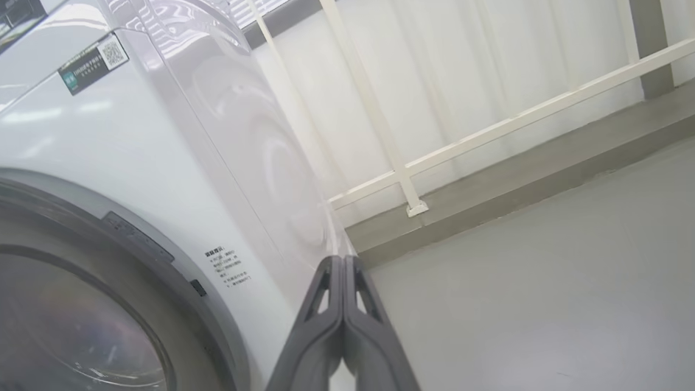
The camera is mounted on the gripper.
(1) Which is farther away in this picture, the spot at (311, 196) or the spot at (648, 139)? Answer in a sentence.
Solution: Comparing how far the spot at (311, 196) and the spot at (648, 139) are from the camera, the farther is the spot at (648, 139).
(2) Going by depth from the camera, is the spot at (581, 93) the nearer one relative to the spot at (9, 76)?
Solution: No
(3) Tell me the distance from the camera to the spot at (374, 73). Answer in a sentence.
Solution: The spot at (374, 73) has a depth from the camera of 1251 mm.
(4) Which is farther away in this picture, the spot at (446, 192) or the spot at (225, 370)? Answer in a sentence.
Solution: Comparing the spot at (446, 192) with the spot at (225, 370), the object at greater depth is the spot at (446, 192).
(5) distance the spot at (311, 196) and the spot at (9, 76)
Answer in a sentence.
Solution: Between the spot at (311, 196) and the spot at (9, 76), the distance is 417 mm.
